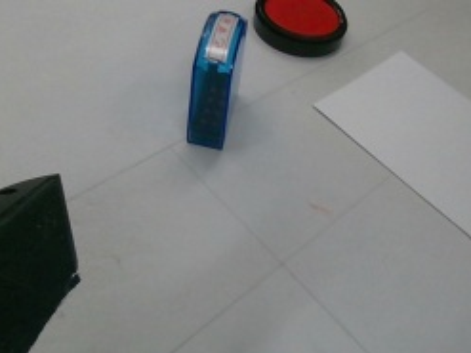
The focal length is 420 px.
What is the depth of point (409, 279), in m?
0.21
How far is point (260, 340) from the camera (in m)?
0.18
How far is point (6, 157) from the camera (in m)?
0.21
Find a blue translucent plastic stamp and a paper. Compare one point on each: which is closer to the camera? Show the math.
Blue translucent plastic stamp: pixel (218, 62), depth ≈ 19.5 cm
Paper: pixel (450, 149), depth ≈ 26.6 cm
Comparison: 19.5 < 26.6
Closer: blue translucent plastic stamp
